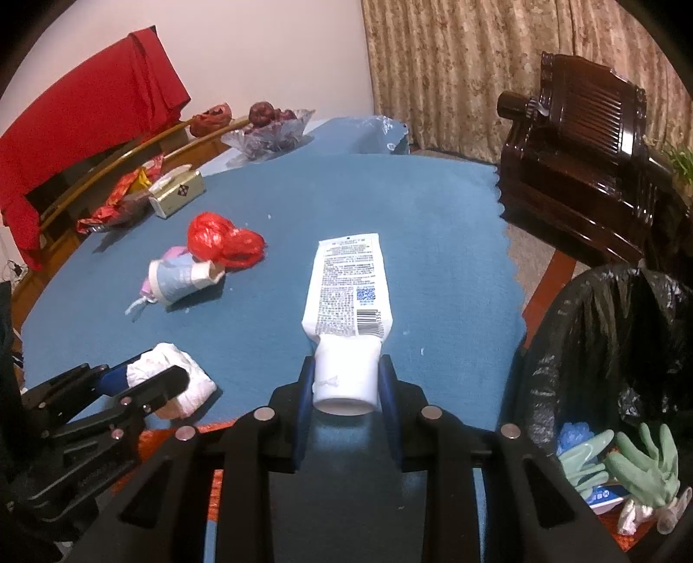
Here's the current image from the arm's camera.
Q1. Between the round table at pixel (433, 225) and the point at (347, 426), how far is it (millimetres)? Digits only.
A1. 219

Q2. Depth-wise, the round table at pixel (433, 225) or the point at (260, 197): which comes first?
A2. round table at pixel (433, 225)

Q3. Give the depth of the point at (347, 426) relative to the camera. Use millimetres. Digits only.
A3. 146

Q4. Give me the depth of the point at (442, 439). Use millimetres. Digits only.
A4. 64

Q5. Which of these is closer to the viewer: the point at (497, 464) or the point at (409, 94)?
A5. point at (497, 464)

Q6. Given 300 mm, is the point at (312, 294) nearer the camera than that? Reply YES or NO.
A6. YES

Q7. Tell me the distance between the camera and the point at (199, 299). Use millimetres. Digits only.
A7. 248

